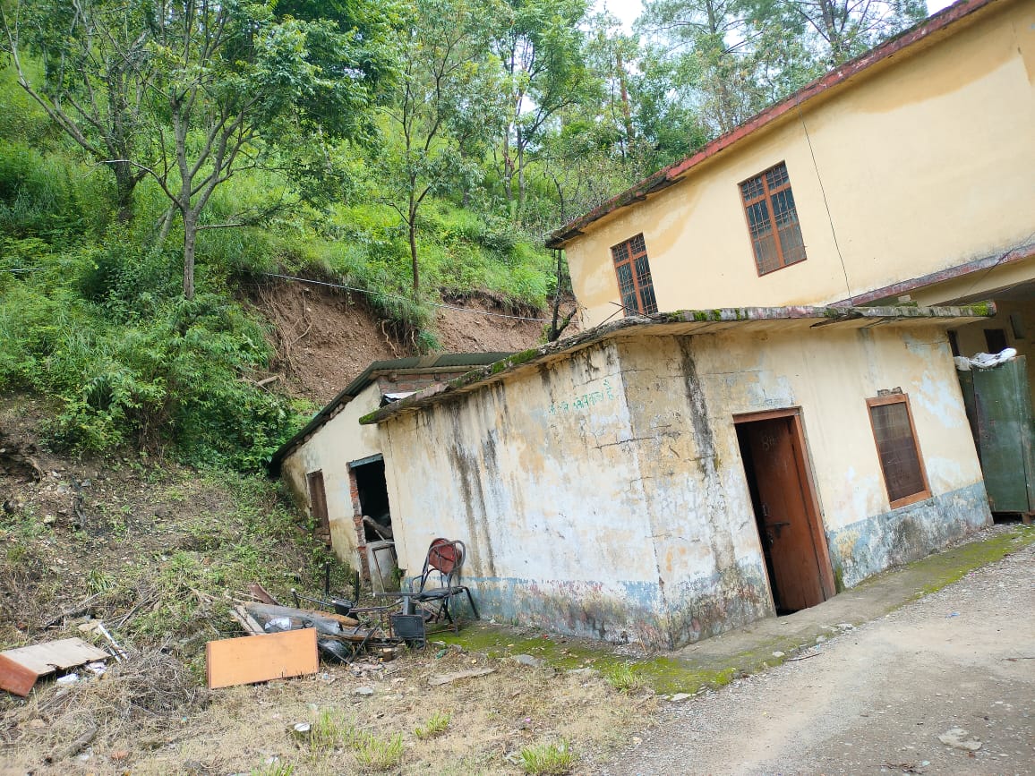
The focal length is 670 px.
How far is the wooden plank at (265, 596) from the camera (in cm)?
821.9
